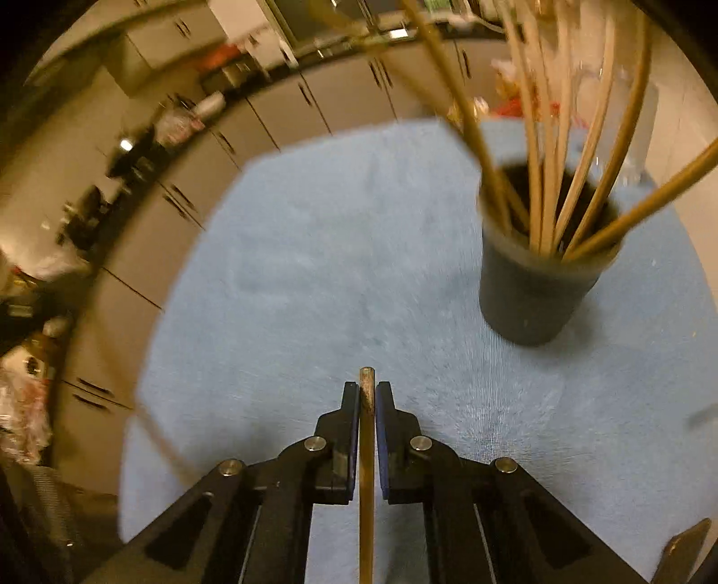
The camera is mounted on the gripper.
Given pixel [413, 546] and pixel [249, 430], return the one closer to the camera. Pixel [413, 546].
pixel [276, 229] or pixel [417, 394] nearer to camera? Pixel [417, 394].
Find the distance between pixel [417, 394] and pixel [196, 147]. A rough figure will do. Roughly 1262 millimetres.
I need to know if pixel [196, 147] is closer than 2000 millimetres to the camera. Yes.
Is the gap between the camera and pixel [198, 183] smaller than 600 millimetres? No.
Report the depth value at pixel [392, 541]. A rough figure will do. Roughly 135 millimetres.
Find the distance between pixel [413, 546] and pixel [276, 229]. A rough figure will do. Roughly 342 millimetres.
